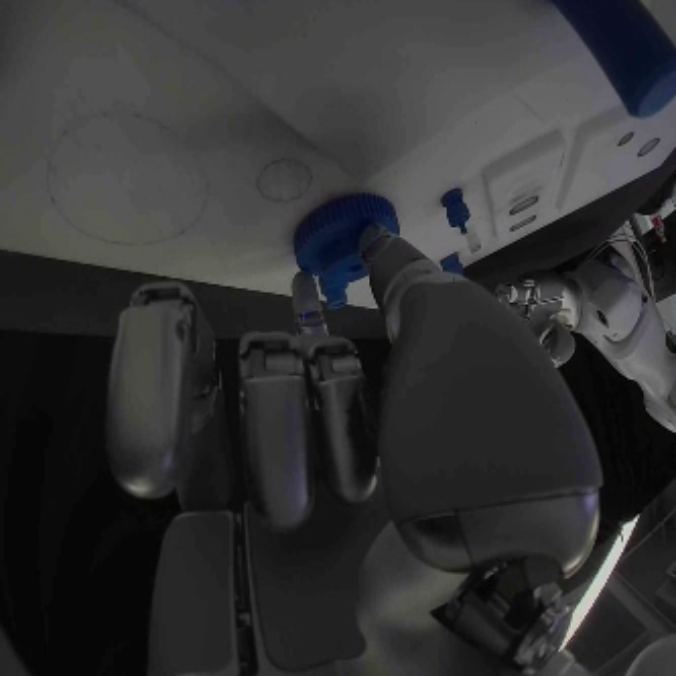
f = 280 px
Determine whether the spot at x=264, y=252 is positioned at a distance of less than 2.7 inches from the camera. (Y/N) N
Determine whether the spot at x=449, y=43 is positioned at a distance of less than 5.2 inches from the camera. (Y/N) Y
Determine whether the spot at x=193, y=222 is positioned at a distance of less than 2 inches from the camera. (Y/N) N
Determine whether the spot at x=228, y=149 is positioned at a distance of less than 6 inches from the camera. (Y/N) Y
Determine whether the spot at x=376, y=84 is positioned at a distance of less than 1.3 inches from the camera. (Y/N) N
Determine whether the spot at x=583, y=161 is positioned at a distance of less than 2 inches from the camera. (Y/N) N
